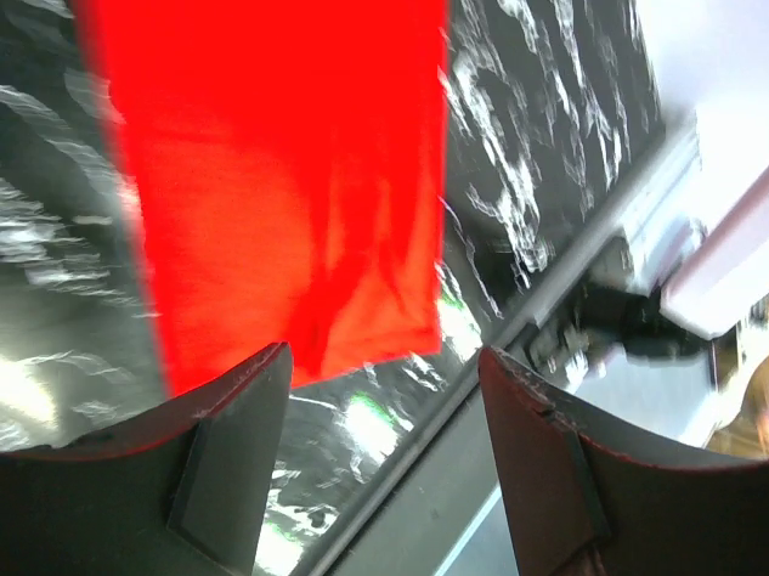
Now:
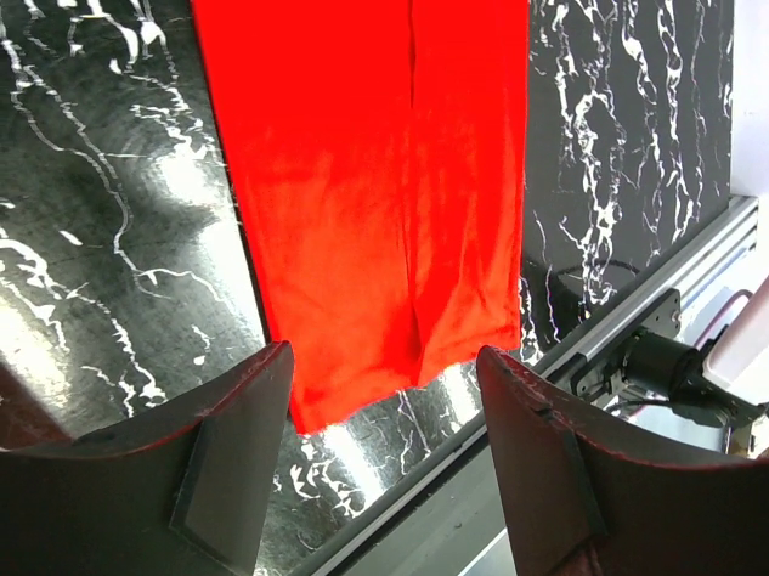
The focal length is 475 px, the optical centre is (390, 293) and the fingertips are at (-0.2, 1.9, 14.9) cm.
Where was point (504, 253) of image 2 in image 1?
[420, 249]
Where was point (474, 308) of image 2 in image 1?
[388, 304]
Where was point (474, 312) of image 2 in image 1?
[388, 309]
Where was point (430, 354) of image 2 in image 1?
[336, 348]
